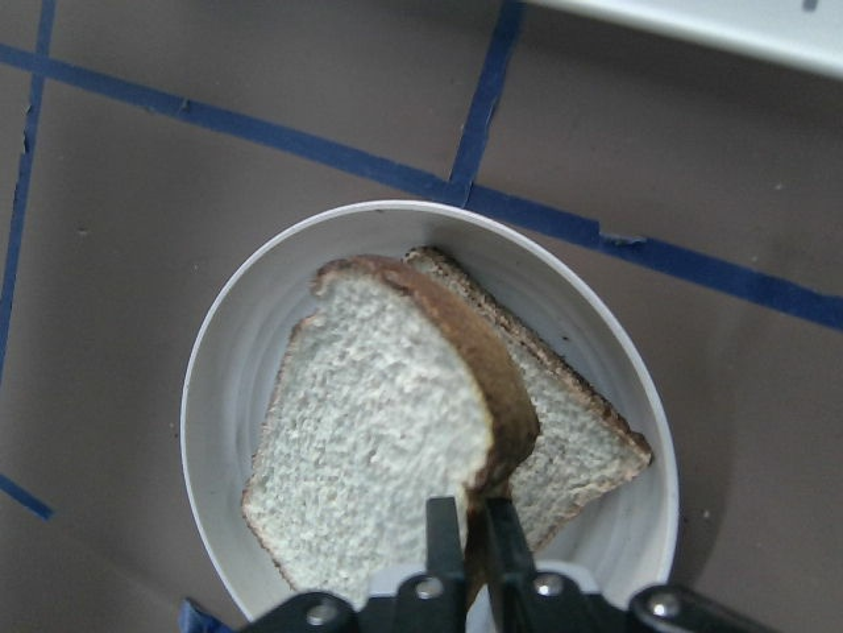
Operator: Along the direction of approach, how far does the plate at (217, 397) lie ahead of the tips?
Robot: 11.0 cm
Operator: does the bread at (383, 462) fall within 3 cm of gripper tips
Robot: no
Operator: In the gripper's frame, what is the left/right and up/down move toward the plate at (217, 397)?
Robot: left 10.3 cm, up 1.3 cm
